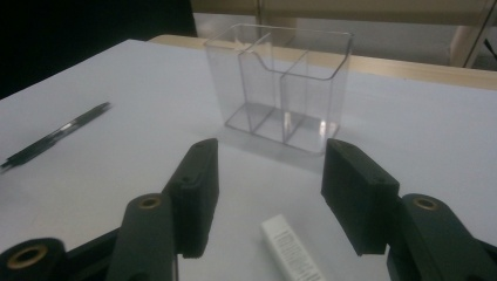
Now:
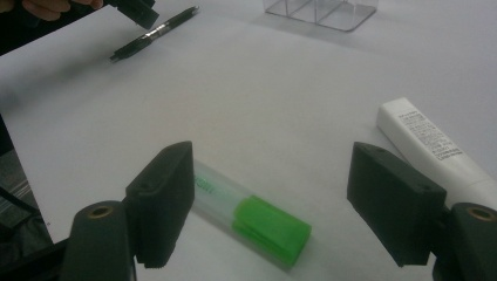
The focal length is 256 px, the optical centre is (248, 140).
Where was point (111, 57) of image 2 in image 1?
[3, 165]
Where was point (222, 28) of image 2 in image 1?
[131, 127]
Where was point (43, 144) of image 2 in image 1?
out of view
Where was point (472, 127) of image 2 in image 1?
[339, 233]
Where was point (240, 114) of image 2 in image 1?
hidden
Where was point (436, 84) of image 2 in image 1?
[313, 188]
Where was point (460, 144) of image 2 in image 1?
[329, 254]
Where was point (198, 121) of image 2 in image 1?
hidden
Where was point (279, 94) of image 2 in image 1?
hidden
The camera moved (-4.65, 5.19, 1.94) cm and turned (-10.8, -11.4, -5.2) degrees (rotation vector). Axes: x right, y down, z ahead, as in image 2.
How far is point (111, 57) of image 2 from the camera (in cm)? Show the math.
In image 1: (3, 165)
Lens distortion: small
With the camera's turn undone = (3, 165) rotated by (10.8, 11.4, 5.2) degrees = (86, 99)
Shift in y = 99 - 57 = 42 px
Pixels from centre = 99 - 140 = -41 px
Depth = (focal length * move down - pixels from centre * move ahead) / shift = (256 * 5.19 - (-41) * 1.94) / 42 = (1328.64 - (-79.54)) / 42 = 1408.18 / 42 = 33.5 cm
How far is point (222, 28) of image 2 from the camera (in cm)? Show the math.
In image 1: (131, 127)
Lens distortion: small
With the camera's turn undone = (131, 127) rotated by (10.8, 11.4, 5.2) degrees = (189, 72)
Shift in y = 72 - 28 = 44 px
Pixels from centre = 72 - 140 = -68 px
Depth = (focal length * move down - pixels from centre * move ahead) / shift = (256 * 5.19 - (-68) * 1.94) / 44 = (1328.64 - (-131.92)) / 44 = 1460.56 / 44 = 33.2 cm
